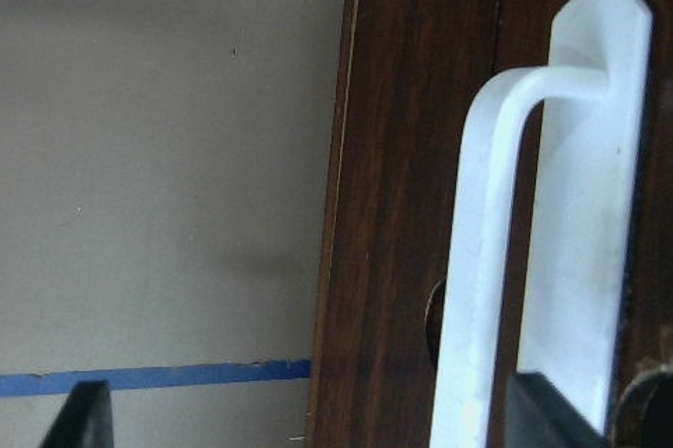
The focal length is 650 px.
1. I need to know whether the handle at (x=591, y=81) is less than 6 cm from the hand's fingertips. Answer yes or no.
no
